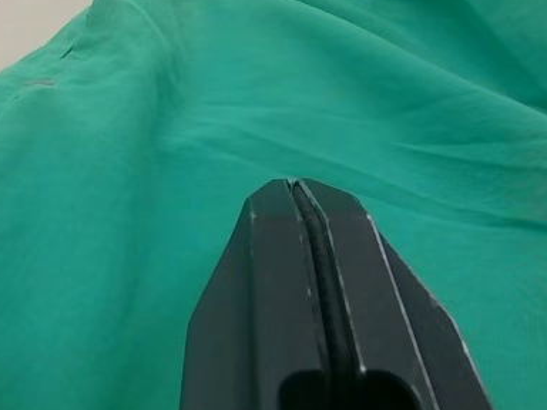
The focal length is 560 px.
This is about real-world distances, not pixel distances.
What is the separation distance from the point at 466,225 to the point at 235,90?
7.2 centimetres

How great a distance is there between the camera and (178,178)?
4.89 inches

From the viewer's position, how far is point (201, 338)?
2.50 inches

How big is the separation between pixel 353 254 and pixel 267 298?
1.3 cm

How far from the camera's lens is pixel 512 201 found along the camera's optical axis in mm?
113

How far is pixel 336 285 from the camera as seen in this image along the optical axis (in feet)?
0.214

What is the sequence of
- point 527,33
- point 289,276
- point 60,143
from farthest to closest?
point 527,33 > point 60,143 > point 289,276

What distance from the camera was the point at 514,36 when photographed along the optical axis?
0.508ft

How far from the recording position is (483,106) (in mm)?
129

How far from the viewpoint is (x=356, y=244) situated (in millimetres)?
71

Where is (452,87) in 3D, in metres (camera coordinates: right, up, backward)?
(0.042, 0.028, -0.136)

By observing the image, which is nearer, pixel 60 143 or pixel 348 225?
pixel 348 225

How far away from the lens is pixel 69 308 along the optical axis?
0.090 meters

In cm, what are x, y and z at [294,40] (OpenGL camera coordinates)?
(0.6, 4.9, -16.6)

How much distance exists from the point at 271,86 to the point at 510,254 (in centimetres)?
7.7

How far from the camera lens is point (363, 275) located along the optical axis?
0.220 feet

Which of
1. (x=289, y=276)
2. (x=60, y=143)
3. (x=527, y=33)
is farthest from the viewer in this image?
(x=527, y=33)

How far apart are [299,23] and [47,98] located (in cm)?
8.3

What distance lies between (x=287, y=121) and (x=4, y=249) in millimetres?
75

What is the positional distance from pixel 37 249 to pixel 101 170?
0.022 m

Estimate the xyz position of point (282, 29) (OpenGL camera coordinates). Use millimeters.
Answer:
(3, 54, -170)

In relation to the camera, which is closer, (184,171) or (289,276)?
(289,276)

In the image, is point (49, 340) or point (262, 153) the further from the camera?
point (262, 153)
